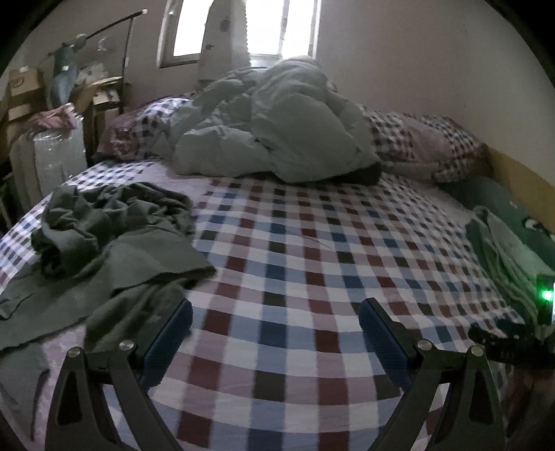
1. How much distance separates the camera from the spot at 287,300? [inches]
Approx. 8.6 in.
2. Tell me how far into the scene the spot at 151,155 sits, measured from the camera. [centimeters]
Approx. 62.0 cm.
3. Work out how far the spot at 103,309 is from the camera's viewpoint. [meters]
Approx. 0.136 m.
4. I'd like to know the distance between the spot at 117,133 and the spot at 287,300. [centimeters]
Approx. 83.9 cm.
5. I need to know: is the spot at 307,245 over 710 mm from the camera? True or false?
False.
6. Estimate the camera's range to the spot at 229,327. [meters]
Approx. 0.170 m.
